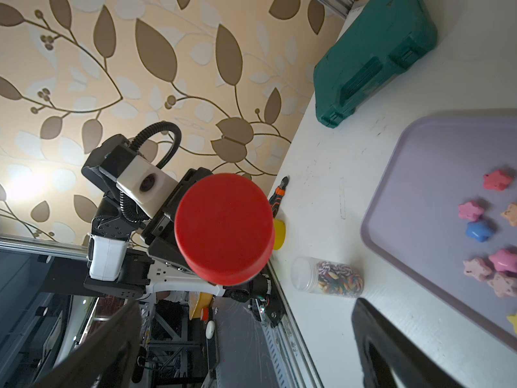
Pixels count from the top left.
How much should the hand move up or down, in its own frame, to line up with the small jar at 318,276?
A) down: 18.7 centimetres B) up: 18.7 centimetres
A
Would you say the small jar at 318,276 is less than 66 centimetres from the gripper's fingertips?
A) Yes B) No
A
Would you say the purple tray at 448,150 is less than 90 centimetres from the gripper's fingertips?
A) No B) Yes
B
